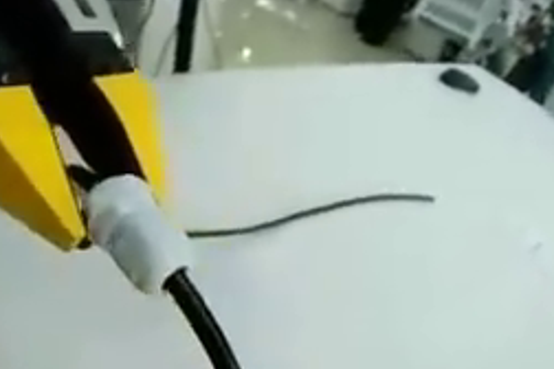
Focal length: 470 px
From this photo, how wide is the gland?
0.019 meters.
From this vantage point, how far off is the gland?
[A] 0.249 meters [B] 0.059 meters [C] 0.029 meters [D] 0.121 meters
D
